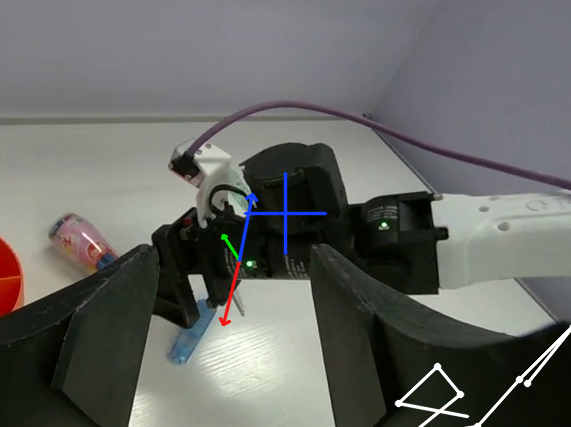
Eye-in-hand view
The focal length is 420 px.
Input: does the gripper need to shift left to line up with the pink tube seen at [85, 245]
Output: yes
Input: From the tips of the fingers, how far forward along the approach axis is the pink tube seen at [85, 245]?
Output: 18.2 cm
